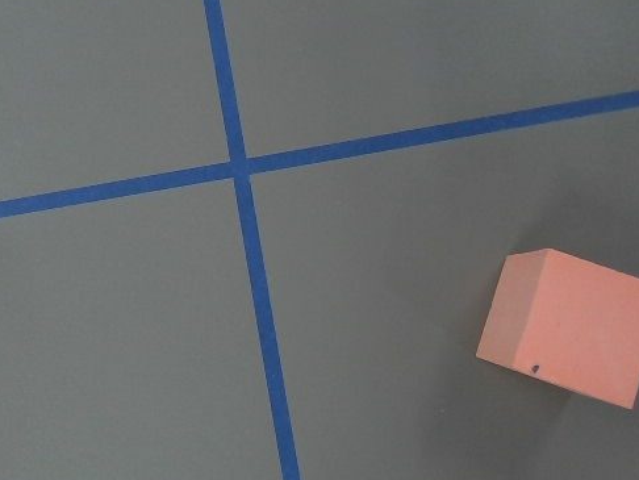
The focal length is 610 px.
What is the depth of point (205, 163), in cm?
37.0
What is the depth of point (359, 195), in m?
0.366
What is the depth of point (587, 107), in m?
0.364
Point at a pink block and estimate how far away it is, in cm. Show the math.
Pixel: (571, 324)
Edges: (552, 382), (592, 263)
Apparent size = sqrt((592 - 552)^2 + (382 - 263)^2) = 126 px
Physical size: about 6.2 cm
Distance = focal length * physical size / apparent size = 610 * 6.2 / 126 = 30.0 cm
